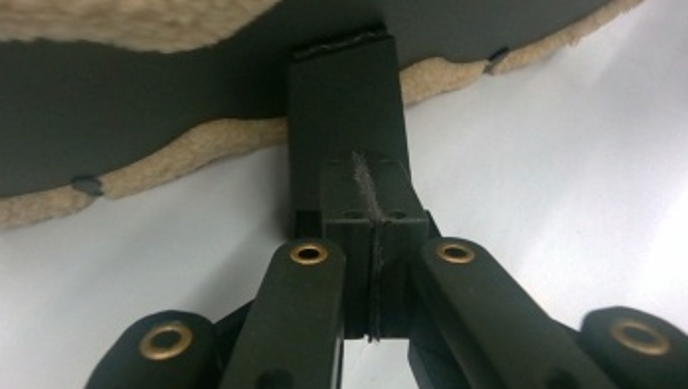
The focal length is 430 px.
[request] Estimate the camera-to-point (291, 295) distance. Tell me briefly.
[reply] It's about 67mm away.
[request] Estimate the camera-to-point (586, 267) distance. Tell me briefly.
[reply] It's about 174mm away.
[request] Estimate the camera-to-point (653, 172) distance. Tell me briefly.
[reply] It's about 203mm away.
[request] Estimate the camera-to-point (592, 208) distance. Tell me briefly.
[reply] It's about 189mm away.
